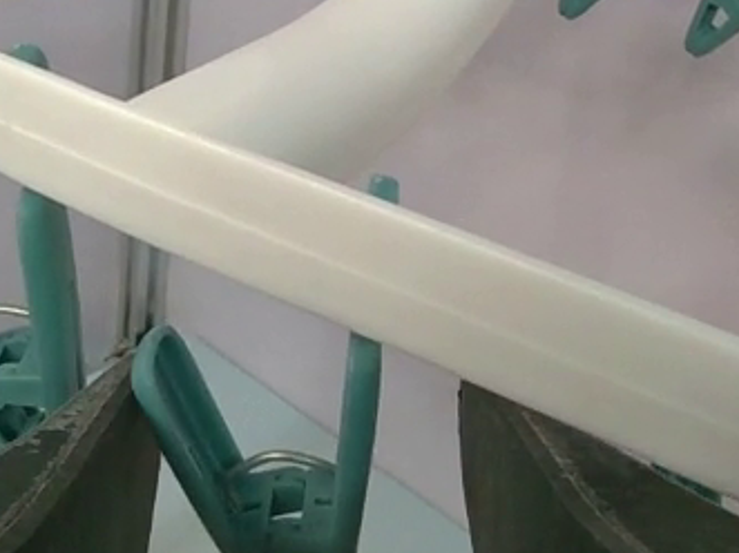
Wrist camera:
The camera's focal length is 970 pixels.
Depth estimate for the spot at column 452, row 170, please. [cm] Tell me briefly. That's 60.6 cm.
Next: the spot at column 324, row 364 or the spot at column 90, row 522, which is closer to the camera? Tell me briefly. The spot at column 90, row 522 is closer to the camera.
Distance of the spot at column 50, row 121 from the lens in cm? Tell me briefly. Estimated at 11.1 cm.
